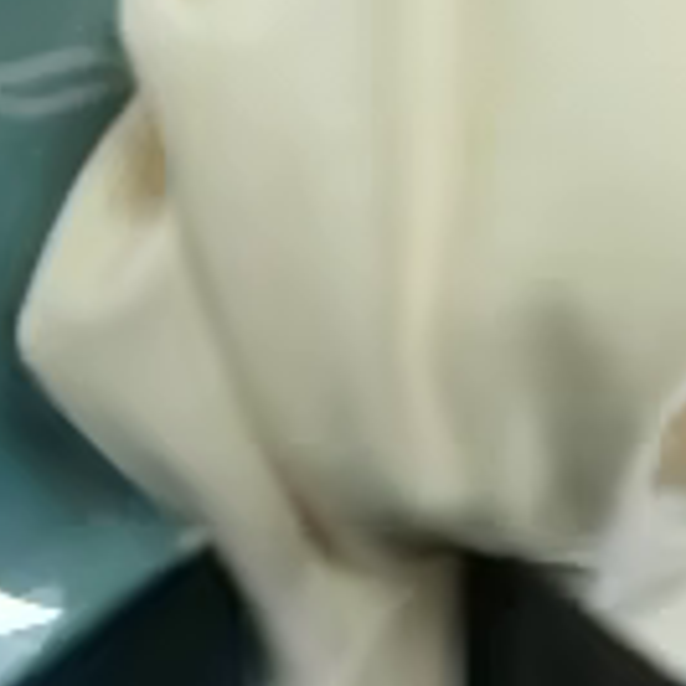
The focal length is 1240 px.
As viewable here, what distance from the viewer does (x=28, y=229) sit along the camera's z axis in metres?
0.15

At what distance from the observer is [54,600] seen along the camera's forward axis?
0.18m

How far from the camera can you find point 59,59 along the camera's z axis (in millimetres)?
148

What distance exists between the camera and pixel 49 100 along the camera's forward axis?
14.8cm

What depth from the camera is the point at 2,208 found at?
0.15 meters

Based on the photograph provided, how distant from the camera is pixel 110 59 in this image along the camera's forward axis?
0.15m

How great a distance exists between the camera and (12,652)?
0.573 ft
